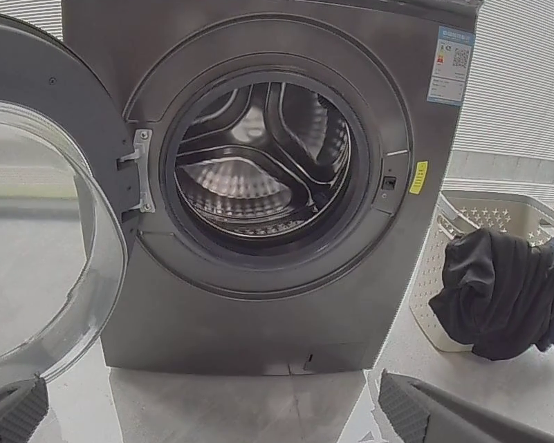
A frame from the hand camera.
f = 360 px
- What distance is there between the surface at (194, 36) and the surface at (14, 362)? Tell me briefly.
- I get 45.2 cm.
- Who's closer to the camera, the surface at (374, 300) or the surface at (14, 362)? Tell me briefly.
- Pretty sure it's the surface at (14, 362).
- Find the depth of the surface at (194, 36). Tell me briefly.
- Looks like 41.3 cm.
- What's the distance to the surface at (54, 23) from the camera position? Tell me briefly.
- It's 93.4 cm away.
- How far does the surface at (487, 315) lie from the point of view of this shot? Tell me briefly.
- About 72.6 cm.
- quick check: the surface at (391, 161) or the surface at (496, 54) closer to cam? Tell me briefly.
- The surface at (391, 161) sits closer.
